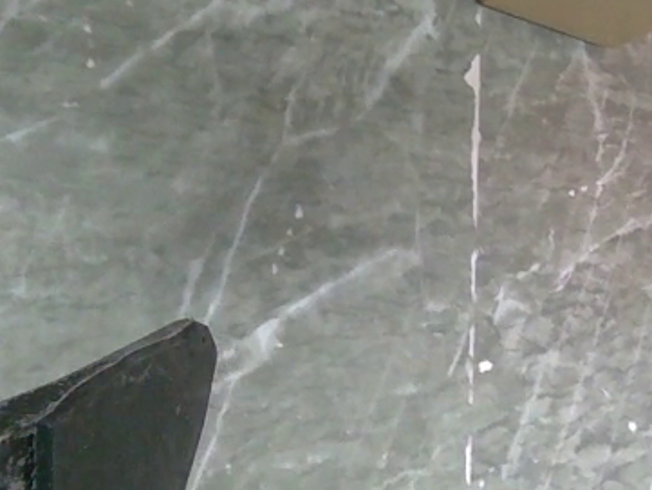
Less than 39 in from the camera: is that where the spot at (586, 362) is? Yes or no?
yes
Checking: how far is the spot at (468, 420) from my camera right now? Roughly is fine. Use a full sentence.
The spot at (468, 420) appears at a camera distance of 16 in.
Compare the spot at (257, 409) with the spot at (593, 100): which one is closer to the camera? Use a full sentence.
Between the spot at (257, 409) and the spot at (593, 100), the one closer to the camera is the spot at (257, 409).
